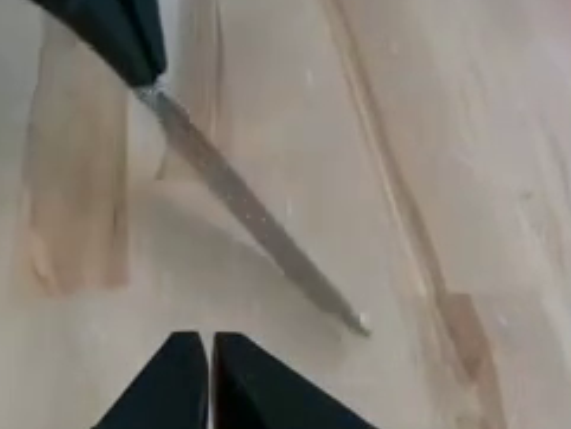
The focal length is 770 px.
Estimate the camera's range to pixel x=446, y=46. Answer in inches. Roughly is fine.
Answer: Looks like 14 in.
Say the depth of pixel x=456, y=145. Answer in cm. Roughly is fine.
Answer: 30 cm from the camera.
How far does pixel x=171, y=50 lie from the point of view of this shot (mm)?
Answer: About 348 mm.
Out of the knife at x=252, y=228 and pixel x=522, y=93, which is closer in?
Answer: Looks like the knife at x=252, y=228.
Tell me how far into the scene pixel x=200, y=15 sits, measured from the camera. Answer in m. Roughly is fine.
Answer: That's 0.36 m.
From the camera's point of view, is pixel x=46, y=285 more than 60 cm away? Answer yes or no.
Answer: No
